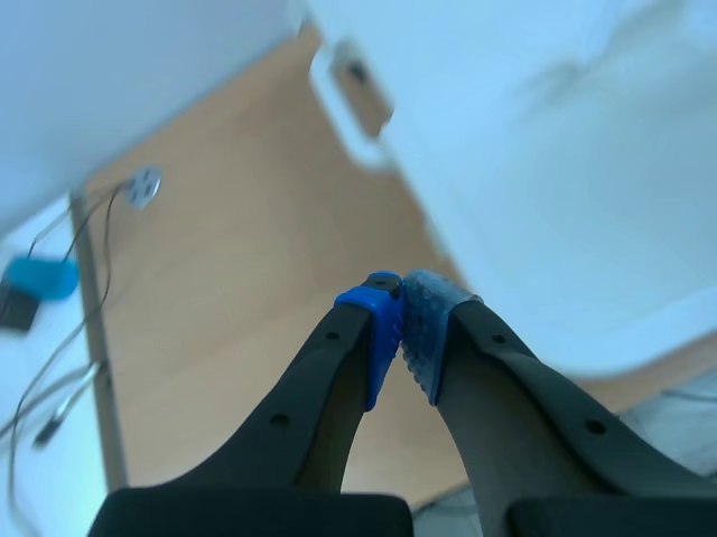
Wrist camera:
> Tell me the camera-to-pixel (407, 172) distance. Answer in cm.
31.1
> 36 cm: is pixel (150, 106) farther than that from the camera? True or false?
true
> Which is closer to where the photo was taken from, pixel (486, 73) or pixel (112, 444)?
pixel (486, 73)
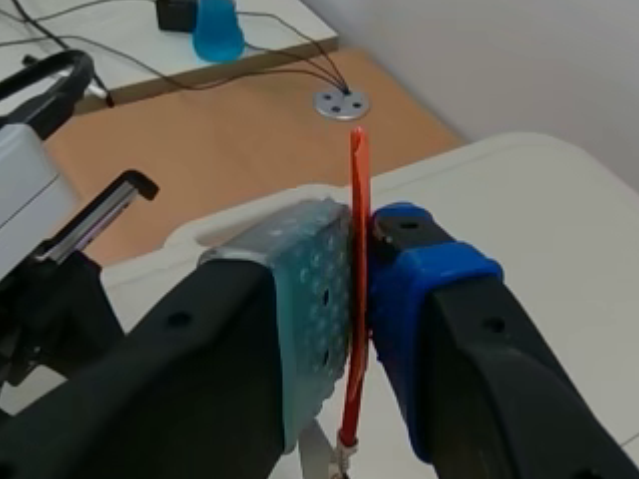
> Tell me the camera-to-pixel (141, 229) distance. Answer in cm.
88.3
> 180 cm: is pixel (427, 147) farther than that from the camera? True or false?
false
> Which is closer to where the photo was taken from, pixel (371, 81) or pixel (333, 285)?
pixel (333, 285)
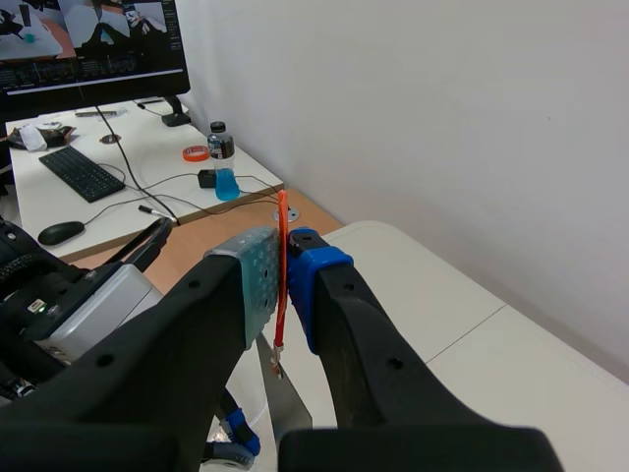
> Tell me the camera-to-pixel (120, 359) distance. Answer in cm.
6.4
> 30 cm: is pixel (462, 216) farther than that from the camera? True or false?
true
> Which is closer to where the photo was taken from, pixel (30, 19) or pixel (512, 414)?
pixel (512, 414)
